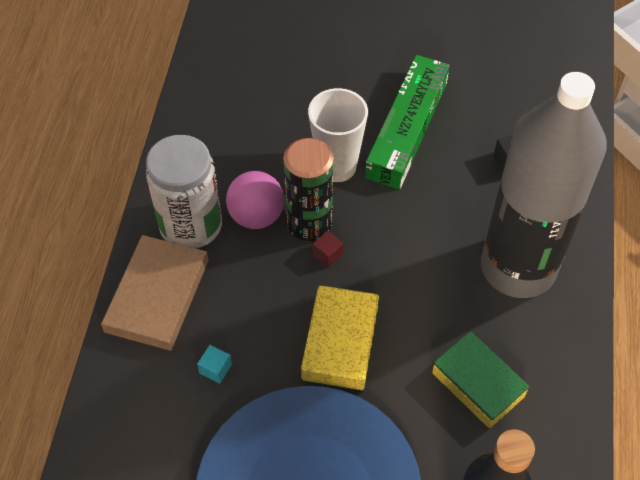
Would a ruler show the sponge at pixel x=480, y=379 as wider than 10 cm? no
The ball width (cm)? 6.5 cm
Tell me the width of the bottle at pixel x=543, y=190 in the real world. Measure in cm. 8.5 cm
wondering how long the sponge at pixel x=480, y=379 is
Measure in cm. 8.8 cm
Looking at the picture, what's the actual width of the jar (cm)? 7.2 cm
